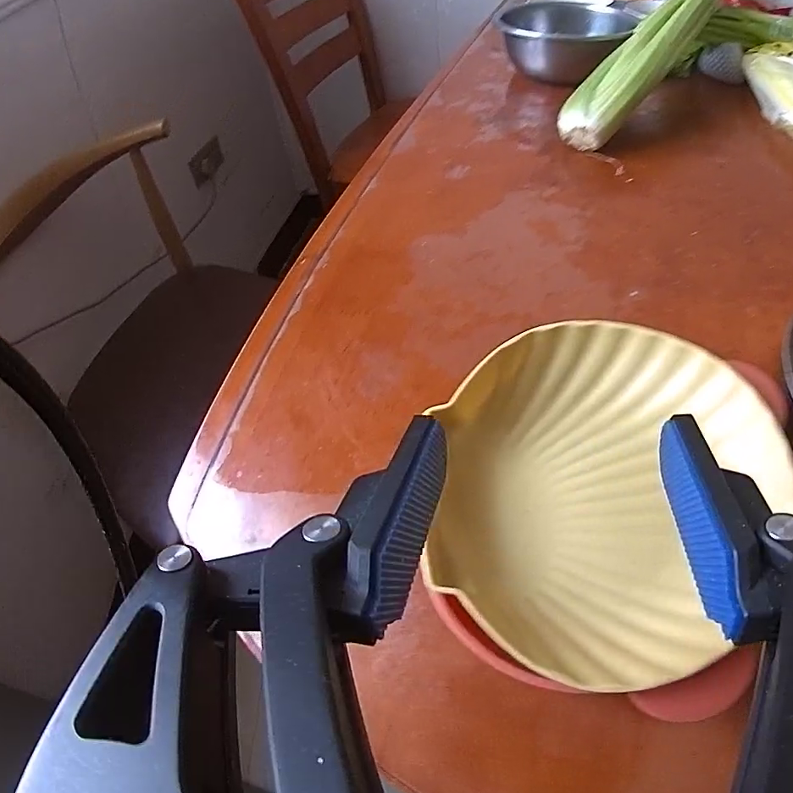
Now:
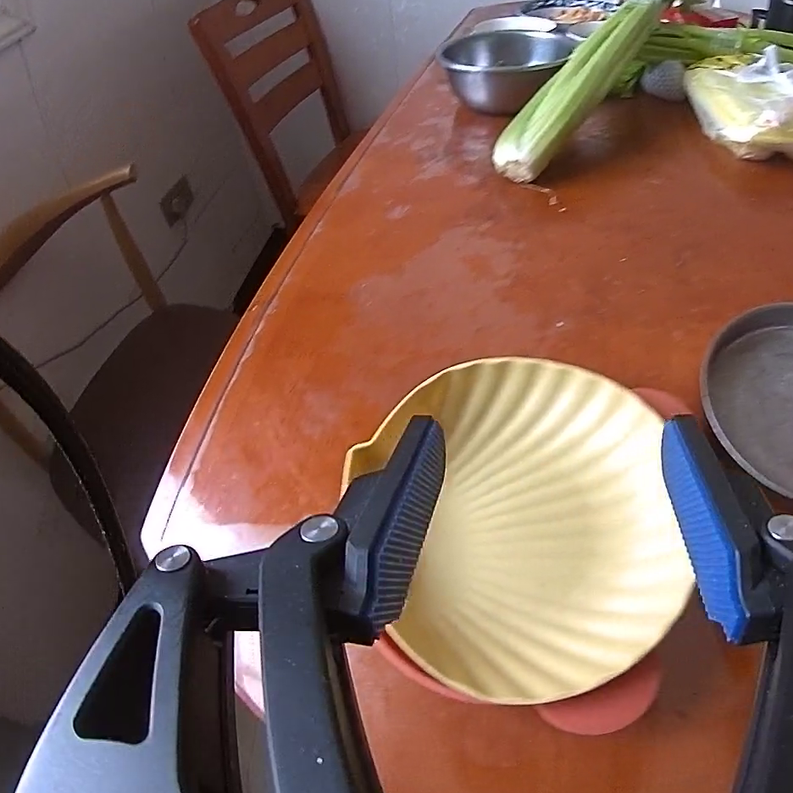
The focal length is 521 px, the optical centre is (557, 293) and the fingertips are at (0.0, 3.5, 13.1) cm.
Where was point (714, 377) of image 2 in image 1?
out of view
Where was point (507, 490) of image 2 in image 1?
[595, 459]
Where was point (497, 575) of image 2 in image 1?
[584, 552]
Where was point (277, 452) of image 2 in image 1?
[329, 415]
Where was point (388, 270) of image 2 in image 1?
[449, 230]
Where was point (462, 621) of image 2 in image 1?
[544, 602]
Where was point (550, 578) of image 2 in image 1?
[640, 555]
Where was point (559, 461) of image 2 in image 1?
[648, 430]
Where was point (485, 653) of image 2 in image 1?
[570, 636]
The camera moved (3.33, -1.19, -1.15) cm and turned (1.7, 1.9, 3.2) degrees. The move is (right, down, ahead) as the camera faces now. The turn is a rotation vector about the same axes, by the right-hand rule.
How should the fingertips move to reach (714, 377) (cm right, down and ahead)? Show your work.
In image 1: out of view, so can't triangulate
Depth ≈ 27.8 cm
Right of the camera ≈ 8.7 cm
Down from the camera ≈ 4.7 cm
Offset = (right, down, depth) - fingertips = (8.7, 4.7, 27.8) - (0.0, 3.5, 13.1) = (8.7, 1.2, 14.7) cm
Between the fingers? no
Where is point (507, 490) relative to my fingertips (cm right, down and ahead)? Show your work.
In image 1: (595, 459)
Lens distortion: small
Corrected for the turn = (595, 459) rotated by (-1.7, -1.9, -3.2) degrees = (588, 474)
Parallax in x = 588 - 507 = 81 px
Pixels from centre = 588 - 557 = 31 px
Depth = (focal length × move right - pixels from centre × move ahead) / parallax = (521 × 3.33 - 31 × (-1.15)) / 81 = (1734.93 - (-35.65)) / 81 = 1770.58 / 81 = 21.9 cm
Right of the camera ≈ -2.2 cm
Down from the camera ≈ 8.7 cm
Offset = (right, down, depth) - fingertips = (-2.2, 8.7, 21.9) - (0.0, 3.5, 13.1) = (-2.2, 5.2, 8.8) cm
Between the fingers? no
